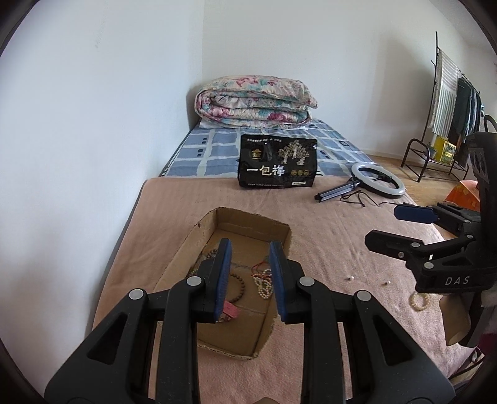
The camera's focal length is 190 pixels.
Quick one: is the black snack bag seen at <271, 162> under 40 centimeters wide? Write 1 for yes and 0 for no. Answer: 1
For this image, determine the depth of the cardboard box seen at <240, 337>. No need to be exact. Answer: about 24 centimeters
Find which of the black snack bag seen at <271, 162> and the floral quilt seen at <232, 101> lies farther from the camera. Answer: the floral quilt
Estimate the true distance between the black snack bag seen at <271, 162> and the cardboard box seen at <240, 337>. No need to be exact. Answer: about 44 centimeters
